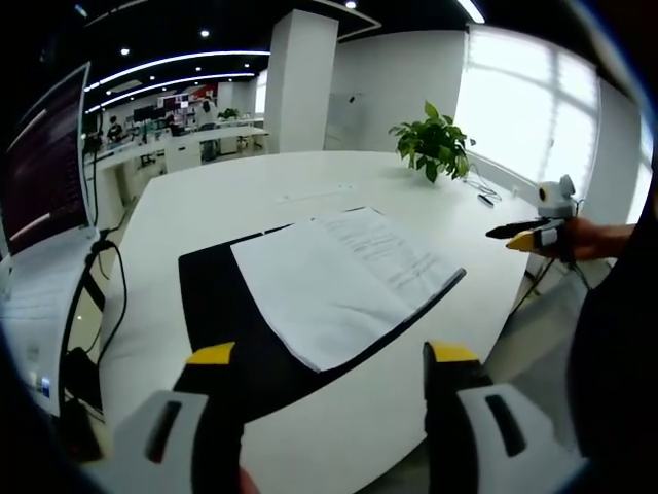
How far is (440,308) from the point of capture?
0.31m

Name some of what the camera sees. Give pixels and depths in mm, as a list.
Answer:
- folder (217,289): 298 mm

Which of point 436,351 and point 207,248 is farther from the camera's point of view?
point 207,248

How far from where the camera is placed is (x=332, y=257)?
38.4cm

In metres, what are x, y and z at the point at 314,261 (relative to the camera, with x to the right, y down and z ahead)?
(-0.030, 0.026, 0.371)

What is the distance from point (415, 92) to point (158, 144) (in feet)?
10.59

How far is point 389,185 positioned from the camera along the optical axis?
788 millimetres

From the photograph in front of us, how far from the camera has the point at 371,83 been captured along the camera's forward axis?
8.266 ft

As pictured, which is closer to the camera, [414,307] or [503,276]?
[414,307]

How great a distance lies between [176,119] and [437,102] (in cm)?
481.8

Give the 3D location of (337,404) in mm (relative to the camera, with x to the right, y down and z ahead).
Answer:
(7, 170, 188)

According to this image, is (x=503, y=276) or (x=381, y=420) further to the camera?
(x=503, y=276)

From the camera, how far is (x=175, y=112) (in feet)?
9.94

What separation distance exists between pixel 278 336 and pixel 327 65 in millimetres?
3280

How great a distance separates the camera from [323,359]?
0.23 metres

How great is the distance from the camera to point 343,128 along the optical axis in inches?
125.79

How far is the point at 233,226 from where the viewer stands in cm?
44.7

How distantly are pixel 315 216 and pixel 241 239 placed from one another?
18.3 centimetres
